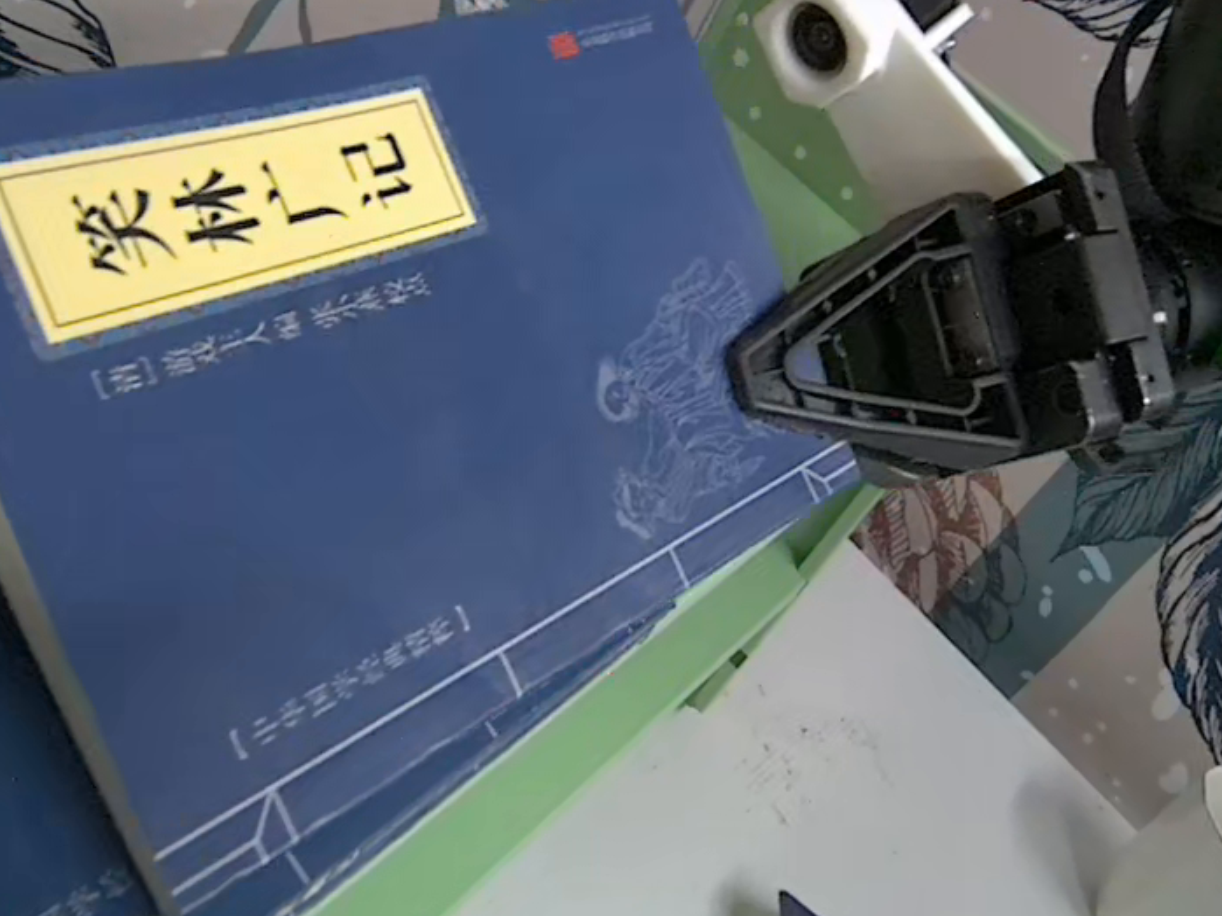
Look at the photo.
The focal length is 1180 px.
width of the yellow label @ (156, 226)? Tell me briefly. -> About 30 mm across.
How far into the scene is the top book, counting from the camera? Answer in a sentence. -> That's 222 mm.
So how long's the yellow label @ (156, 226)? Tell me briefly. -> 86 mm end to end.
